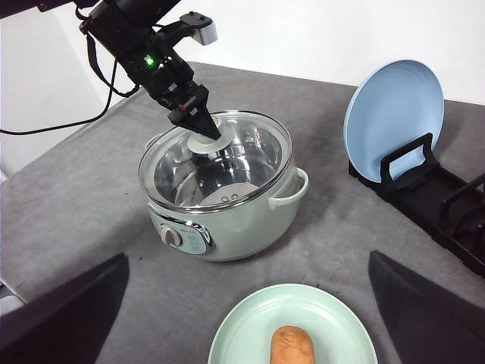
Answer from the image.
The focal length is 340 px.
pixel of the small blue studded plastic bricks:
no small blue studded plastic bricks visible
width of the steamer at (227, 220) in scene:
22.8 centimetres
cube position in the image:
cube not found
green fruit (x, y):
green fruit not visible
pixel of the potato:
(292, 347)
